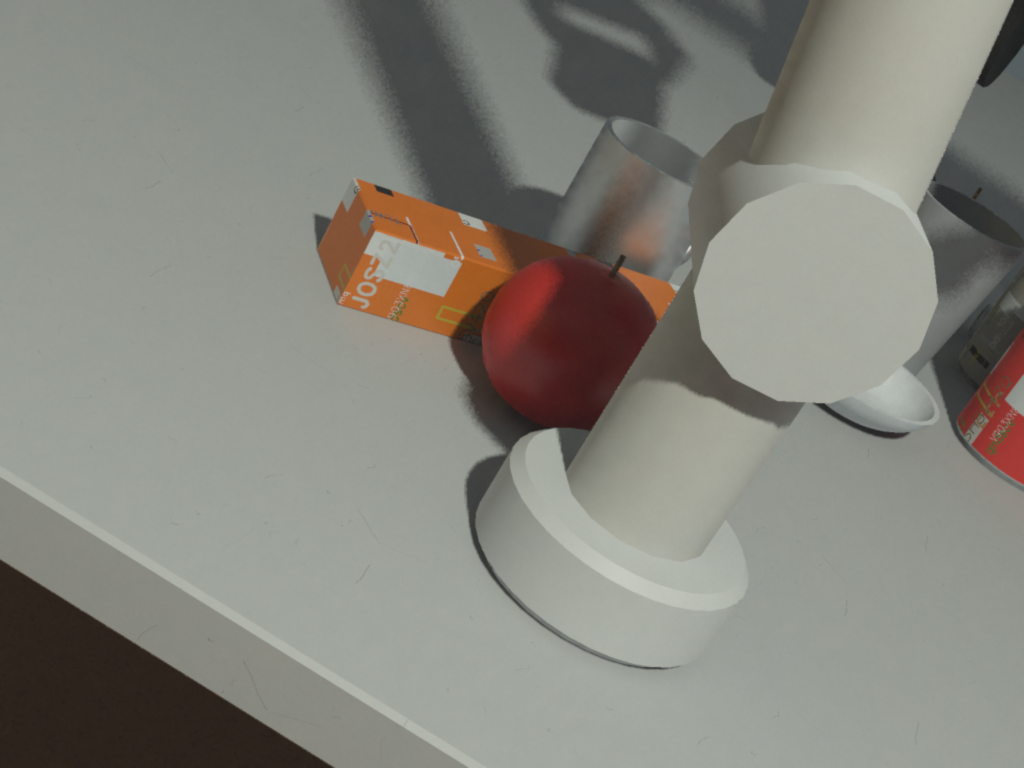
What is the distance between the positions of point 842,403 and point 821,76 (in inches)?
14.46

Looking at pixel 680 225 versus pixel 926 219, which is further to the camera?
pixel 926 219

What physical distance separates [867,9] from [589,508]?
0.191 meters

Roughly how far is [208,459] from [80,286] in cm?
9.8

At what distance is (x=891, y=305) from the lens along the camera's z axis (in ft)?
1.685

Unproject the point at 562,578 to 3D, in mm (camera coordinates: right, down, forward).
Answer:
(17, 65, 560)

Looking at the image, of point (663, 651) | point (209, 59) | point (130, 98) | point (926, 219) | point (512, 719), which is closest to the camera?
point (512, 719)

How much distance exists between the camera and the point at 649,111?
1.186 m

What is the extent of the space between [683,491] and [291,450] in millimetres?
138

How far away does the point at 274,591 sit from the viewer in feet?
1.688

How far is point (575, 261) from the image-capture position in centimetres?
67.8

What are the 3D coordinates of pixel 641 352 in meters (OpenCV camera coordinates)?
(0.044, -0.011, 0.569)

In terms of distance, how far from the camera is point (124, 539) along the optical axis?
500 mm

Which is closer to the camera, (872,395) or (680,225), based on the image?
(680,225)

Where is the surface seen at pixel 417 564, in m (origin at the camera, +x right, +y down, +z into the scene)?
(-0.032, 0.061, 0.565)

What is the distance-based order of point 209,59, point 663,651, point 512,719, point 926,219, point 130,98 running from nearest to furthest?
point 512,719, point 663,651, point 130,98, point 209,59, point 926,219

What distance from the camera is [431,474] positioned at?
61.9cm

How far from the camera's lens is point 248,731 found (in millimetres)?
1403

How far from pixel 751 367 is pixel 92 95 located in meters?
0.369

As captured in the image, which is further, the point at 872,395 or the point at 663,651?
the point at 872,395

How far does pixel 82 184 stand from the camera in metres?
0.676

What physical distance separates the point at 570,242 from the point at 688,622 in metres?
0.279

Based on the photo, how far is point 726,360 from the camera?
0.526 metres
